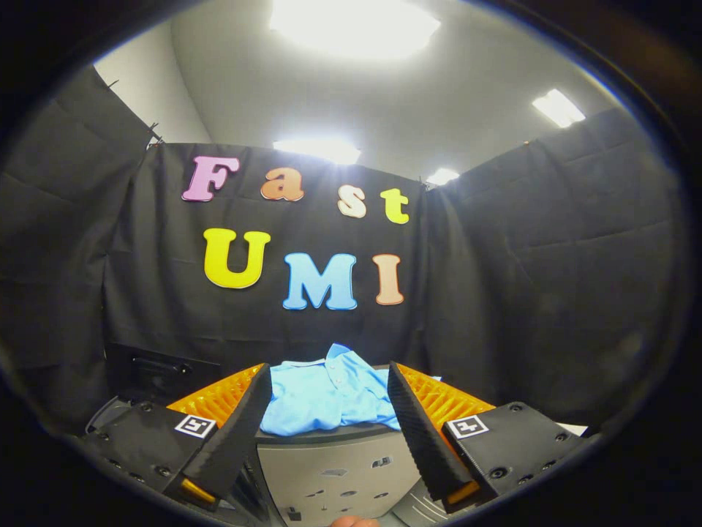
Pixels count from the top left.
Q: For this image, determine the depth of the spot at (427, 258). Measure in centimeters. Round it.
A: 137 centimeters
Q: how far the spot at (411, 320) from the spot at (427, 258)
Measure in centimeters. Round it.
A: 43 centimeters
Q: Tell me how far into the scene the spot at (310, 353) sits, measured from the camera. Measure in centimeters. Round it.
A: 103 centimeters
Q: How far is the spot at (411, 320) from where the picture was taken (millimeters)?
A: 1225 millimeters
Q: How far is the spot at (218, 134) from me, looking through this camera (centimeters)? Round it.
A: 193 centimeters
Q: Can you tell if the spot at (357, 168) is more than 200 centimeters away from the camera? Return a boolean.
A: false
